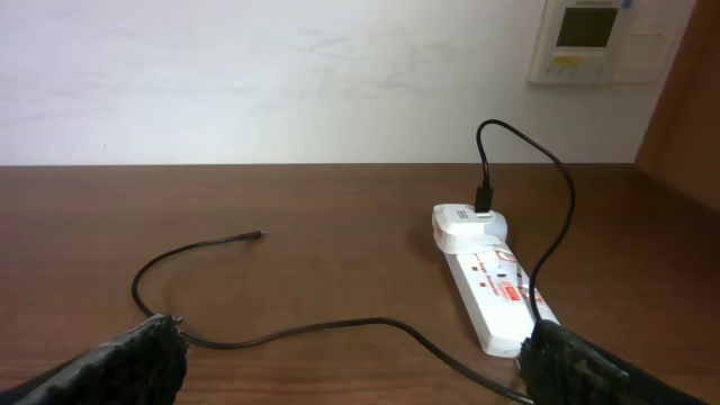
Who is nearer to the camera, the wall panel @ (595, 39) or the socket @ (492, 279)?
=> The socket
quick q: pixel (224, 204) under 25 cm from the cam?
=> No
Answer this for the image: pixel (557, 66) closer to the camera than pixel (703, 232)?
=> No
